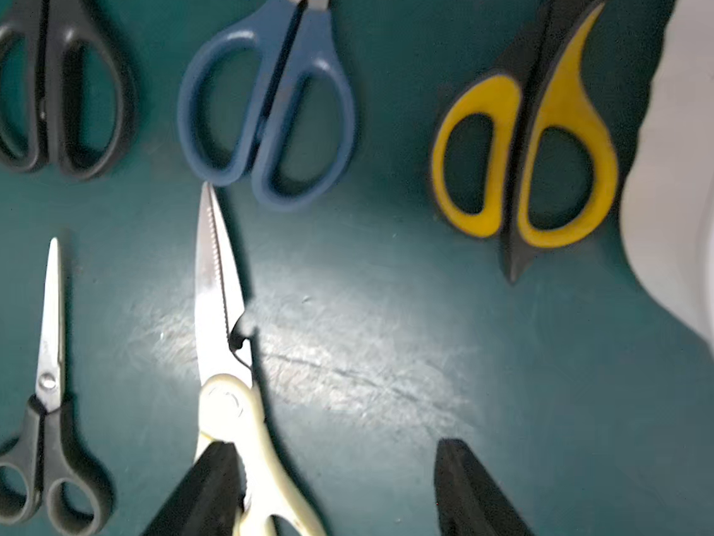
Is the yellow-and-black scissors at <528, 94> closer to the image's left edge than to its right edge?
No
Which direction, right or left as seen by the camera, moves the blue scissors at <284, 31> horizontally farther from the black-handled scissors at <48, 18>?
Right
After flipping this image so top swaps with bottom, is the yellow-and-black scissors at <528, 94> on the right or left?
Right
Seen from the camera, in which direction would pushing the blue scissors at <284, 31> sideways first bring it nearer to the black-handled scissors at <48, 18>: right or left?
Left
